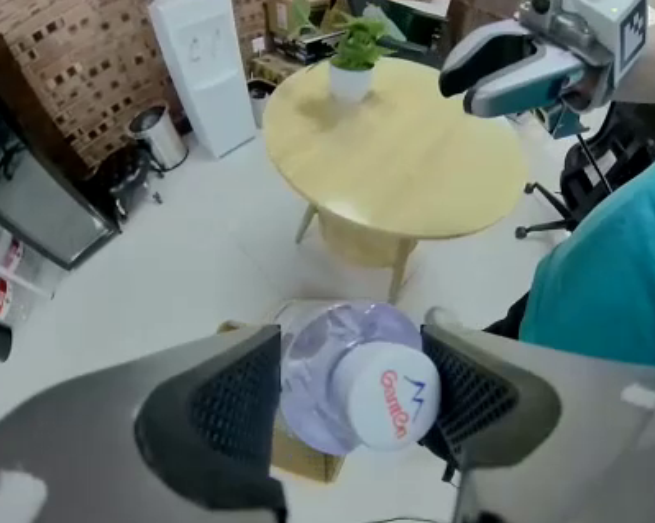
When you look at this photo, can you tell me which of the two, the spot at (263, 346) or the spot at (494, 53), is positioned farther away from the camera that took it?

the spot at (494, 53)

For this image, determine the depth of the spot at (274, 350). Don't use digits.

nine centimetres

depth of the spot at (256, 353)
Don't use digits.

eight centimetres

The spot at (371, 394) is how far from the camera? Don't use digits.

seven centimetres

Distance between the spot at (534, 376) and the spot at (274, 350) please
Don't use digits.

eight centimetres

